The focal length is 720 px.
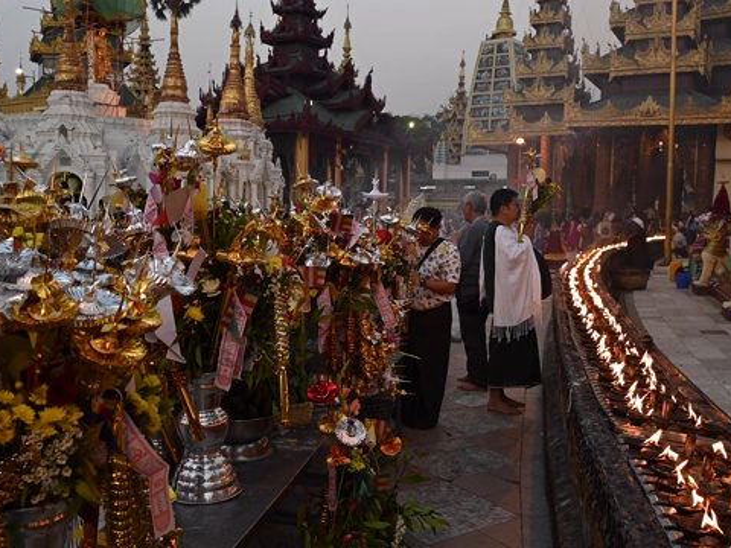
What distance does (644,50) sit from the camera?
1086 inches

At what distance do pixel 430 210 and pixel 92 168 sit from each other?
11.1 meters

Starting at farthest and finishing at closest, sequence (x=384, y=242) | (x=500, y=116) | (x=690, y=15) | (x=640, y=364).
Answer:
(x=500, y=116) → (x=690, y=15) → (x=384, y=242) → (x=640, y=364)

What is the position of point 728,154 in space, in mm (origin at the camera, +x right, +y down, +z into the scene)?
(12852, -4232, 25714)

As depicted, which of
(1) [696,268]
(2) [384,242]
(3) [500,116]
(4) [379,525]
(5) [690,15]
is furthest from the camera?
(3) [500,116]

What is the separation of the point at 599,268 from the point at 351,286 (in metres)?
7.52

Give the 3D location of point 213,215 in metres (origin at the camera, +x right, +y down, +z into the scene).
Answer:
(-0.57, -0.22, 2.72)

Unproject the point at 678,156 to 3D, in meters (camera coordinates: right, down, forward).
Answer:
(11.61, -4.38, 26.93)

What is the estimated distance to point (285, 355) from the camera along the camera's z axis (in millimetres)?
2939

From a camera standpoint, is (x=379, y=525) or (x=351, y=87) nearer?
(x=379, y=525)

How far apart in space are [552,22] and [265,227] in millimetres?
34552

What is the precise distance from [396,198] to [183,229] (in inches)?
1195

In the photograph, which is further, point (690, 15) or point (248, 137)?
point (690, 15)

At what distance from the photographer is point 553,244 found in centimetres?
1892

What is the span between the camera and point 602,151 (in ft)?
93.1

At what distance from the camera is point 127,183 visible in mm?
2818

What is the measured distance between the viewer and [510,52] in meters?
44.3

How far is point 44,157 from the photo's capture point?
14628mm

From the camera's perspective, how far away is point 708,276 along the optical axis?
13.5 metres

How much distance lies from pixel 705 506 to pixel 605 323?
10.8ft

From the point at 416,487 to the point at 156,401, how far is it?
114 inches

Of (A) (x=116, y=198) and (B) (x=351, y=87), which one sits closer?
(A) (x=116, y=198)

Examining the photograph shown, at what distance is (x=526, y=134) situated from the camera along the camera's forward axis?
30.2m
